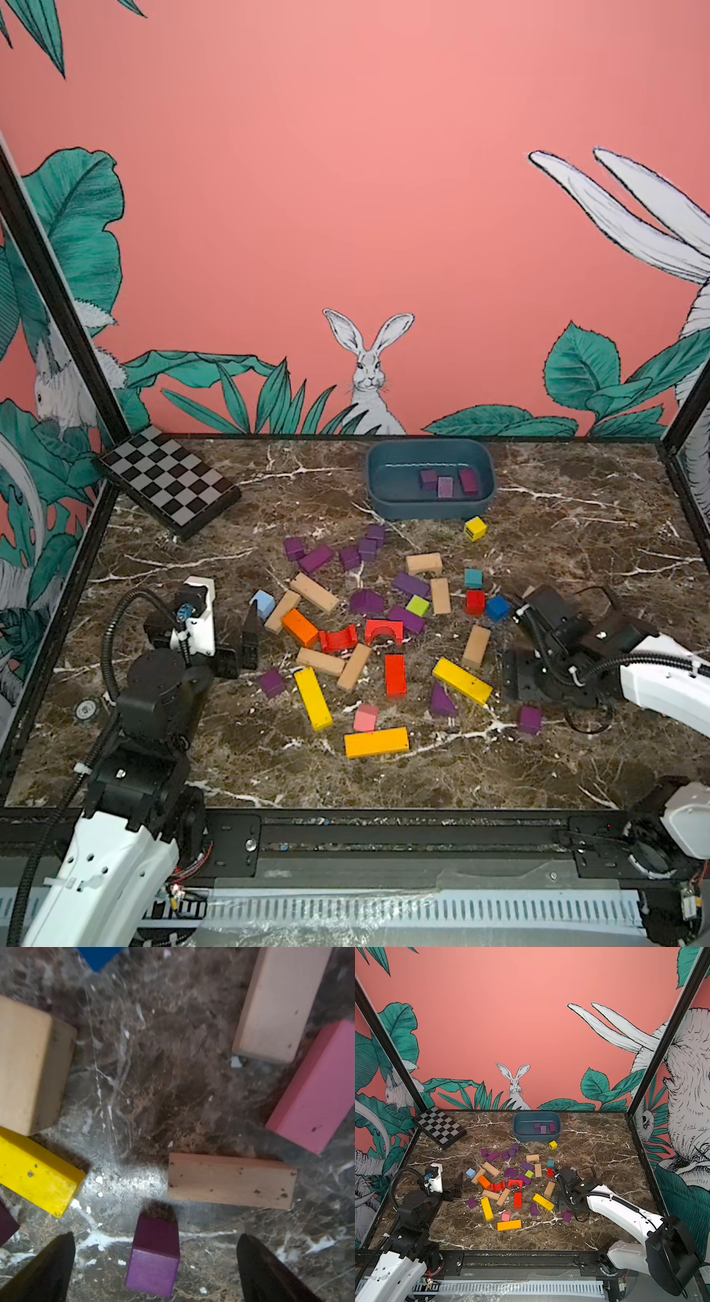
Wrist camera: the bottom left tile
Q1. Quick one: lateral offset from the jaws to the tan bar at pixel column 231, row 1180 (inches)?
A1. Best guess: 1.8 in to the right.

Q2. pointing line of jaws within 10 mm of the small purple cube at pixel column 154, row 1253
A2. no

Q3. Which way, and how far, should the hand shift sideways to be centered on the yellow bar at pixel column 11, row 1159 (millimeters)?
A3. 93 mm to the left, approximately.

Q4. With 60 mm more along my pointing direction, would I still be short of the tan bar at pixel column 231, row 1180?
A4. no

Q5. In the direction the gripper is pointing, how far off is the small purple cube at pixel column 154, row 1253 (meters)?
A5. Around 0.012 m to go.

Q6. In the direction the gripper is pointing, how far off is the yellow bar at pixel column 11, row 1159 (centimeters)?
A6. I'd say 4.3 cm.

